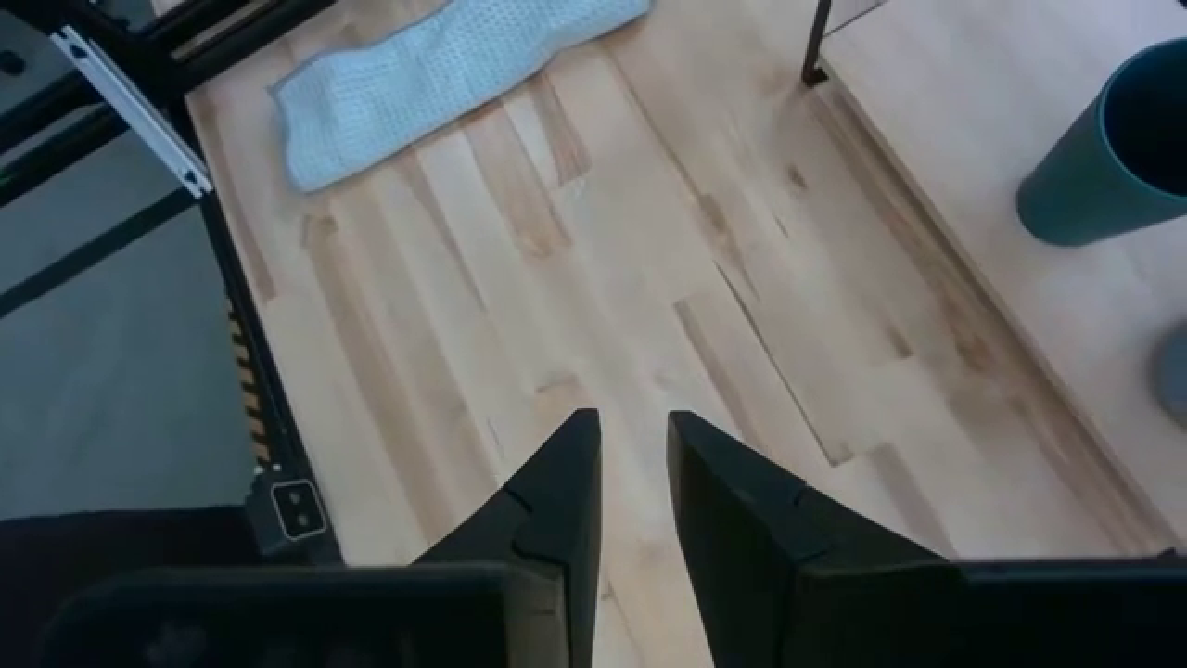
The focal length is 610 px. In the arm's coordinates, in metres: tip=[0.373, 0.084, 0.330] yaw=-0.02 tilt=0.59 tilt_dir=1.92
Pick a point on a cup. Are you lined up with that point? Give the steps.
Cup: at (1102, 192)
Going straight down, the gripper lands at: (716, 445)
Gap right in the picture ≈ 0.198 m
Gap up in the picture ≈ 0.123 m
Picture right, in the arm's axes = (cos(yaw), sin(yaw)) = (cos(-0.02), sin(-0.02)) = (1.000, -0.020)
Picture up, in the arm's axes = (-sin(yaw), cos(yaw)) = (0.020, 1.000)
Move = gap right × picture right + gap up × picture up = 0.198 × (1.000, -0.020) + 0.123 × (0.020, 1.000) = (0.200, 0.119) m
New position = tip + move = (0.373, 0.084) + (0.200, 0.119) = (0.573, 0.203) m
Length of the move = √(0.200² + 0.119²) = 0.233 m
Lined up (within 0.02 m)? 0.233 ≥ 0.02, so no
